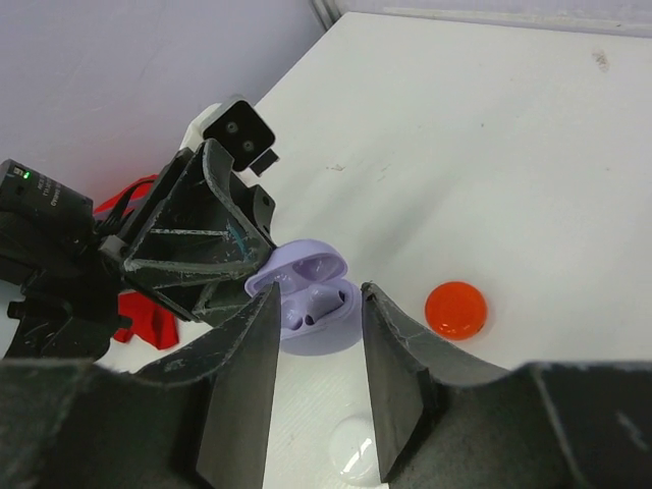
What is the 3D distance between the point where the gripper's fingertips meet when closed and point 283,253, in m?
0.03

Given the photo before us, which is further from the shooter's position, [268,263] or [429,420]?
[268,263]

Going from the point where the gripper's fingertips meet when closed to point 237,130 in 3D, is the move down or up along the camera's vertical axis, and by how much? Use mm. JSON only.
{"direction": "up", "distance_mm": 98}

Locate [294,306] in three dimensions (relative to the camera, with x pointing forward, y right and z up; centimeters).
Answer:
(16.6, -1.3, -2.5)

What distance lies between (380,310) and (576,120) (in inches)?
14.45

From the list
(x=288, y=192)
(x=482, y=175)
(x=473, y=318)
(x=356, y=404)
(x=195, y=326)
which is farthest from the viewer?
(x=288, y=192)

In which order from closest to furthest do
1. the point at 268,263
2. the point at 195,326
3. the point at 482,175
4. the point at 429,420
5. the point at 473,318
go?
the point at 429,420
the point at 268,263
the point at 473,318
the point at 482,175
the point at 195,326

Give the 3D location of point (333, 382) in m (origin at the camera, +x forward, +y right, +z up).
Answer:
(0.355, 0.007, -0.122)

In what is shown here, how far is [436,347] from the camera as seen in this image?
0.283 ft

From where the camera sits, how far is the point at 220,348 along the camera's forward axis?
86 millimetres

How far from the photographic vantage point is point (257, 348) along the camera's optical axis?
96 mm

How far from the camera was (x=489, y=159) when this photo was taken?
0.40 meters

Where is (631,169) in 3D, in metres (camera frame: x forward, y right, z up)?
(0.325, 0.252, 0.063)

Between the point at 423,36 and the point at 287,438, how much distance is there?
0.53 m

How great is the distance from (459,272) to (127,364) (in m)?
0.41

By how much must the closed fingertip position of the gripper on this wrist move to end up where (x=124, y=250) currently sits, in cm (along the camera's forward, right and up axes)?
(5.7, -10.3, 1.5)

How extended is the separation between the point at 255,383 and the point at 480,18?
565 mm

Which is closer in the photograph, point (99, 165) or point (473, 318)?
point (473, 318)

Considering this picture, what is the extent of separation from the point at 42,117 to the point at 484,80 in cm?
58.6

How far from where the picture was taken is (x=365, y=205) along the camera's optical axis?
0.45 m

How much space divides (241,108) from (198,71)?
43.9cm

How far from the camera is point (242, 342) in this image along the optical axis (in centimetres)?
8.9

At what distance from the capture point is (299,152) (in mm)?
552

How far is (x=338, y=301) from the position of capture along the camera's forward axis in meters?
0.16

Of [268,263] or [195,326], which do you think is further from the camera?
[195,326]

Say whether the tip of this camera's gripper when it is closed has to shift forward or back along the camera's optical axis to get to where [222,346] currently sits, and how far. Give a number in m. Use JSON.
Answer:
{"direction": "back", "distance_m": 0.063}

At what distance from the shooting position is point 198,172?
0.23m
